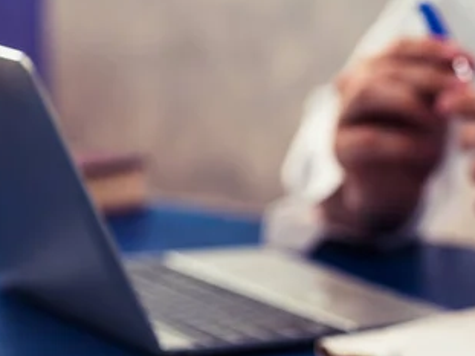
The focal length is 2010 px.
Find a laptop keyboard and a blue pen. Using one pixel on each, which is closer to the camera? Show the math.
Laptop keyboard: pixel (214, 310), depth ≈ 127.0 cm
Blue pen: pixel (443, 34), depth ≈ 155.0 cm
Depths: 127.0 < 155.0
Closer to the camera: laptop keyboard
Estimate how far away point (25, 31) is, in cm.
206.6
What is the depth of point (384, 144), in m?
1.558
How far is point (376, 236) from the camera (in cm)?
163.9
